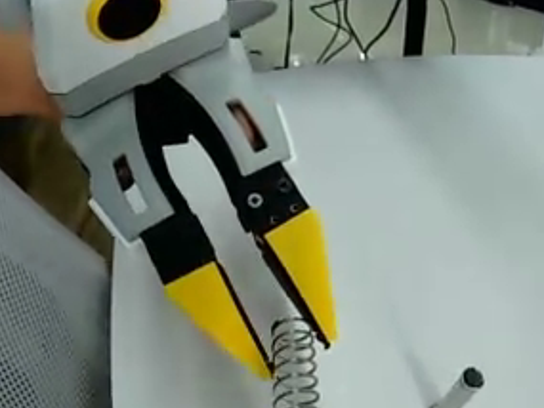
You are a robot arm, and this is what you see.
Measured from the camera, pixel (418, 237) sits behind the spring at pixel (298, 380) by 6.5 inches.
Pixel (369, 31) has a depth from the camera of 105.9 inches.
For pixel (313, 176) versus pixel (188, 128), closer to the camera is pixel (188, 128).
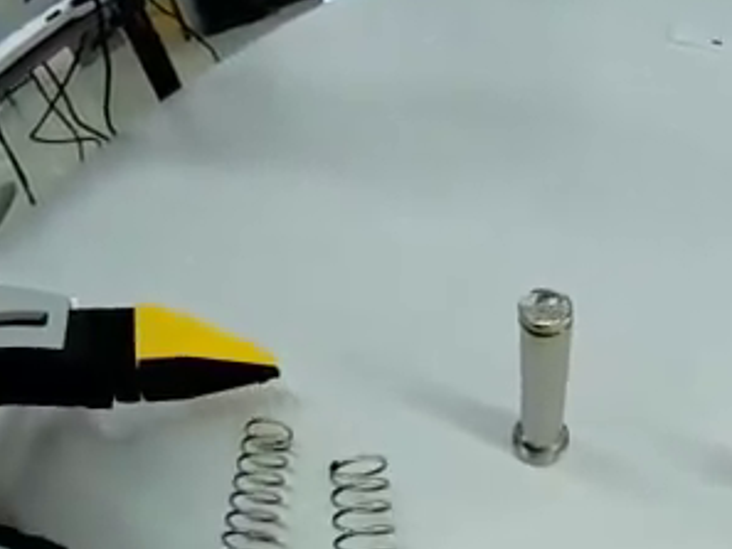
The bare upright metal pin at pixel (540, 377) has a depth from the camera of 4.5 inches.
For pixel (136, 13) versus pixel (496, 203), closer to the camera is pixel (496, 203).
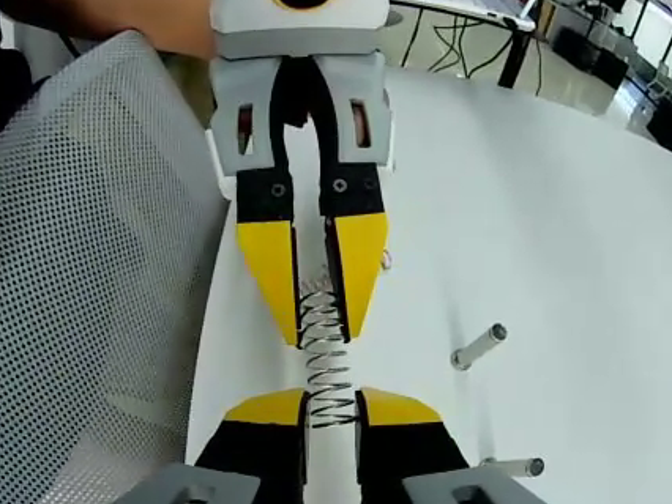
Pixel (248, 248) has a depth from the camera of 4.9 inches.
For pixel (573, 185) versus pixel (349, 222), closer to the camera is pixel (349, 222).
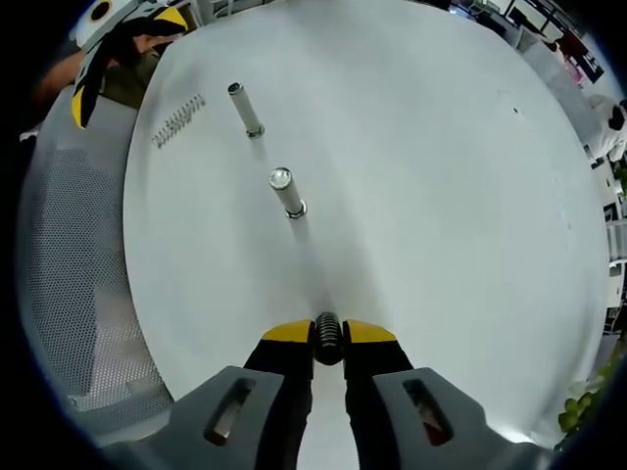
The spring at pixel (326, 331) has a depth from the camera of 4.4 inches.
For pixel (241, 70) versus pixel (409, 212), closer to the camera is pixel (409, 212).
